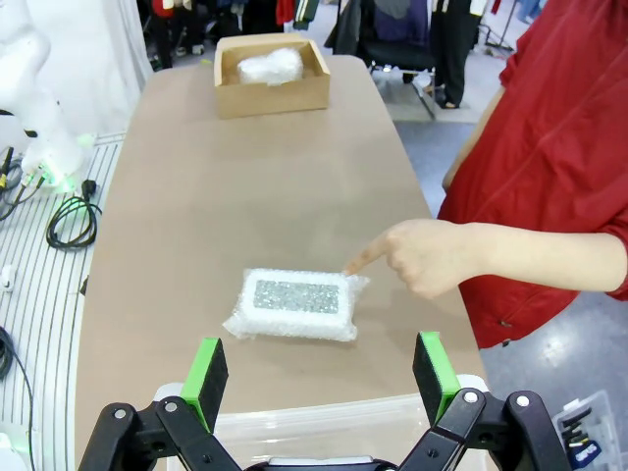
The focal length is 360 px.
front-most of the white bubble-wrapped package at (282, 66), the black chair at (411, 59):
white bubble-wrapped package
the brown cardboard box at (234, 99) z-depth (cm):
69.8
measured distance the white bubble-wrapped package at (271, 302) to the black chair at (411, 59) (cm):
199.2
